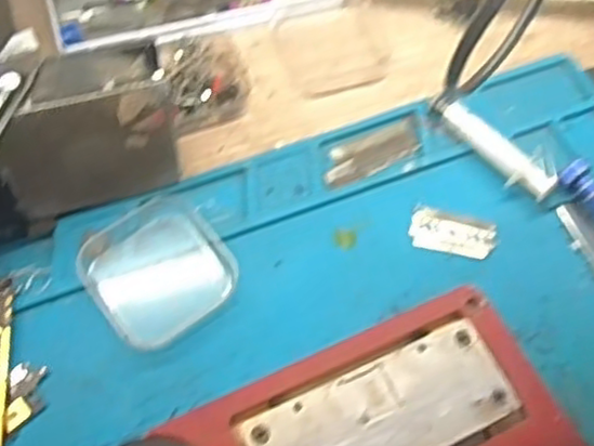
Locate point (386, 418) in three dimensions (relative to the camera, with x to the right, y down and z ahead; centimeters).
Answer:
(3.4, 7.3, 27.5)

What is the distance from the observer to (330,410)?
0.28 metres

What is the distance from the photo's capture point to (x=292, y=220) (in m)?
0.38

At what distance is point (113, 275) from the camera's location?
350 mm

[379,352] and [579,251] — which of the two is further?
[579,251]

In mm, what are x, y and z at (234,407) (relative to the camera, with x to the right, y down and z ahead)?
(-24, 70, 278)

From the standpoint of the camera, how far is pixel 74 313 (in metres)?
0.34

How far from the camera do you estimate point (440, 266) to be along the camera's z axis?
0.37 m

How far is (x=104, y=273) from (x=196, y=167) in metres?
0.08

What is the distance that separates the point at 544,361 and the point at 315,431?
0.440 feet

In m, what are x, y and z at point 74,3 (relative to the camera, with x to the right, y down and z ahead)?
(-0.133, -0.131, 0.438)

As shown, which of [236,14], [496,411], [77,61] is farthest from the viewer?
[236,14]

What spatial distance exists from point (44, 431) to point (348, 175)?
19.5 cm

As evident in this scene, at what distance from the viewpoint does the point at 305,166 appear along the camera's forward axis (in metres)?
0.39

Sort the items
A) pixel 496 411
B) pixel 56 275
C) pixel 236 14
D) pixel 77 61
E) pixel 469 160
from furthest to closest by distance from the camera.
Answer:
1. pixel 236 14
2. pixel 469 160
3. pixel 56 275
4. pixel 77 61
5. pixel 496 411

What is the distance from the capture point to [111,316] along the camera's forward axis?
1.121 feet

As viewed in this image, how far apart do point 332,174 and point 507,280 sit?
0.345ft

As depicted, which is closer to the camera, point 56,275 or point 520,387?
point 520,387

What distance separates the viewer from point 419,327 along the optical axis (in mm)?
300

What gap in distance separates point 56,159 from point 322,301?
144 mm

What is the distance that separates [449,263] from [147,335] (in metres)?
0.15

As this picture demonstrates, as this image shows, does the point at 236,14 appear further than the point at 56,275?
Yes

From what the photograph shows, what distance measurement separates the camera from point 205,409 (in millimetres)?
278
